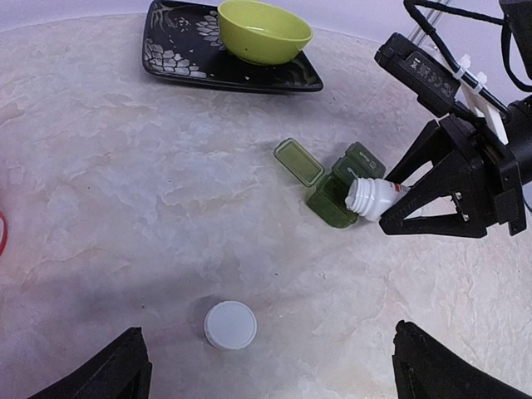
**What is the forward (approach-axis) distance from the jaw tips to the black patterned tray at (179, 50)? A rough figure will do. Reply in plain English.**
Around 27 cm forward.

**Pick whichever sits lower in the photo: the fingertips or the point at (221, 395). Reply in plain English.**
The point at (221, 395) is lower in the photo.

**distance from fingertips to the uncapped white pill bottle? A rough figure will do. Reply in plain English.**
14 cm, roughly.

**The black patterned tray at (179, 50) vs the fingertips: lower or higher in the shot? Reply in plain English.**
The black patterned tray at (179, 50) is higher in the shot.

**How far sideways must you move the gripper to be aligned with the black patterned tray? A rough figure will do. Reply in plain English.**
It comes to 10 cm left.

